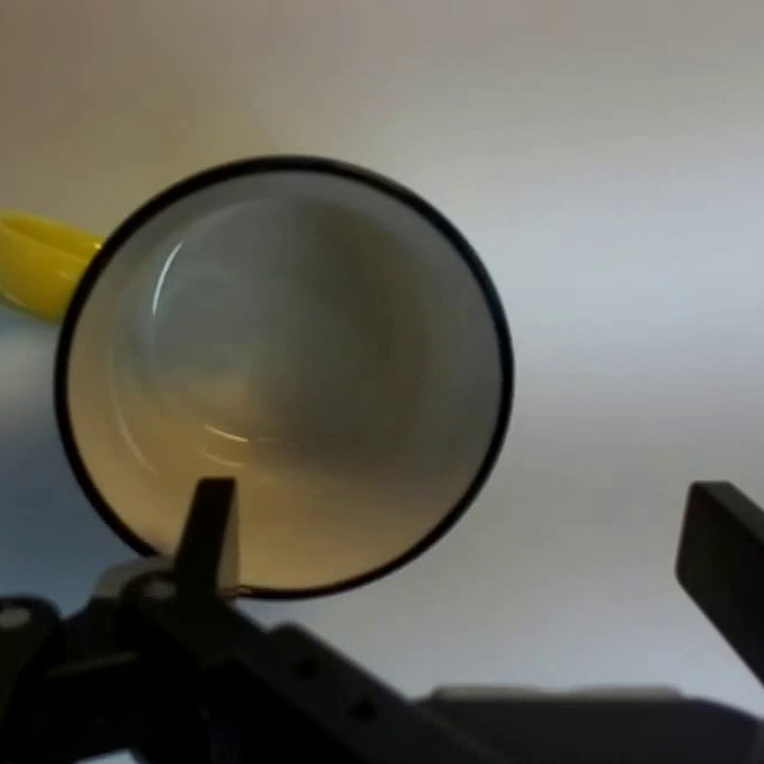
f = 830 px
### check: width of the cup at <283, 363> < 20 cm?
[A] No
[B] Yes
B

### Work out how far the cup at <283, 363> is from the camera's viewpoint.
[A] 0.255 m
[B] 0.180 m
A

